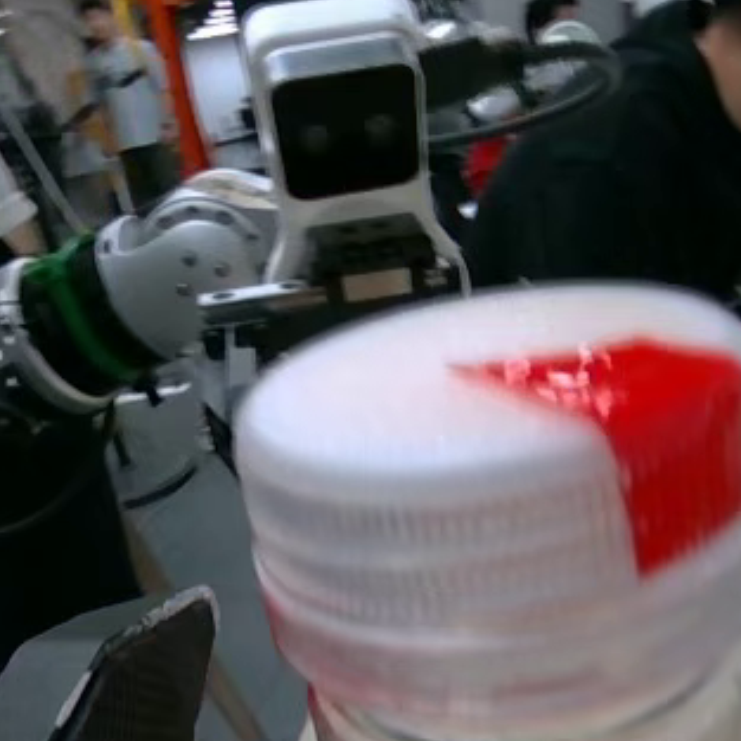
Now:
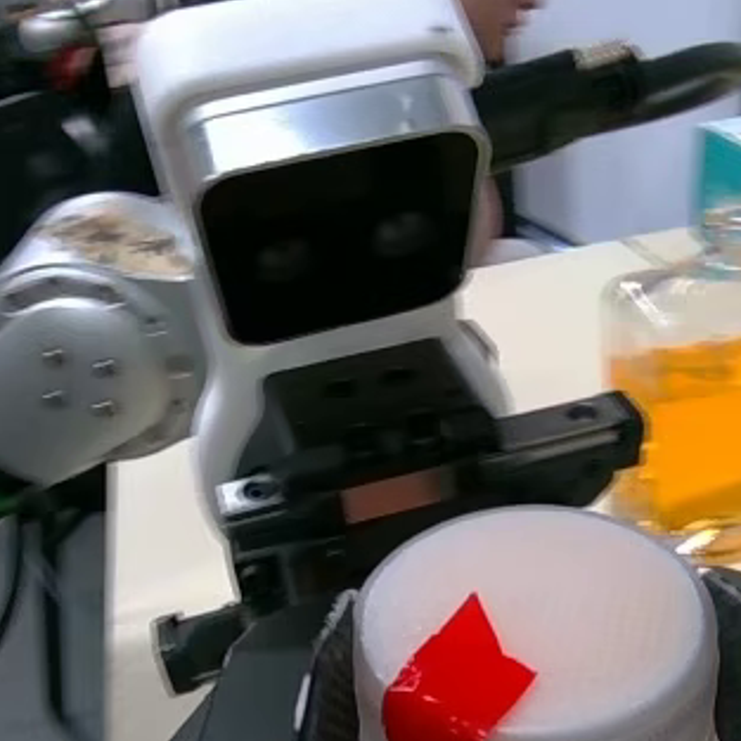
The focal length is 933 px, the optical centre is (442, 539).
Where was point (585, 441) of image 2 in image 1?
moved
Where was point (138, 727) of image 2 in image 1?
hidden
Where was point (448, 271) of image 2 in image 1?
moved
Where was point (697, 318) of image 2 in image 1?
out of view
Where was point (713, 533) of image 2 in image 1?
out of view
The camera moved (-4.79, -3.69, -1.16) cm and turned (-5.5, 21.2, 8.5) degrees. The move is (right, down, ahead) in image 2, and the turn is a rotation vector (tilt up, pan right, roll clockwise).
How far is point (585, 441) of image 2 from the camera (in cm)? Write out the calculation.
Match in image 1: it moved, so can't triangulate
Depth by eye ≈ 16.0 cm
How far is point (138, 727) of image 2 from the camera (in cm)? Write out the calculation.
Match in image 1: hidden, so can't triangulate
Depth by eye ≈ 34.5 cm
